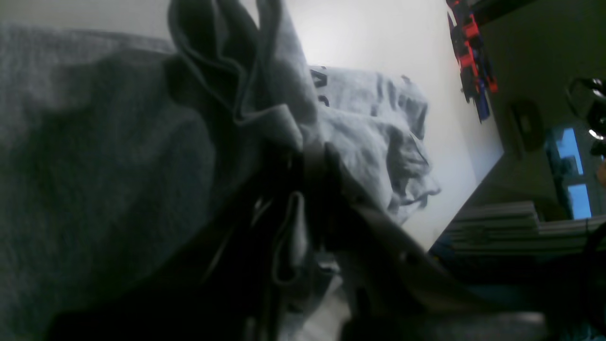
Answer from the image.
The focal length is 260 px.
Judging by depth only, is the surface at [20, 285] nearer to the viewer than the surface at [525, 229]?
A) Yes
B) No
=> A
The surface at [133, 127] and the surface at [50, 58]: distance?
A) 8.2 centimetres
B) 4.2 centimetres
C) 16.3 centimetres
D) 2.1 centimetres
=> B
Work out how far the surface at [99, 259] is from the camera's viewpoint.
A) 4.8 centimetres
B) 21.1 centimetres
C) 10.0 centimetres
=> C
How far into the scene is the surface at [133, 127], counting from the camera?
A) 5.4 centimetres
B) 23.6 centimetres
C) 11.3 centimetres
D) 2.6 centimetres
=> C
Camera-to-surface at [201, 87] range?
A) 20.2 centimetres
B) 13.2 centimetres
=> B
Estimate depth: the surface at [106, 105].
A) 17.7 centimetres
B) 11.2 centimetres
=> B
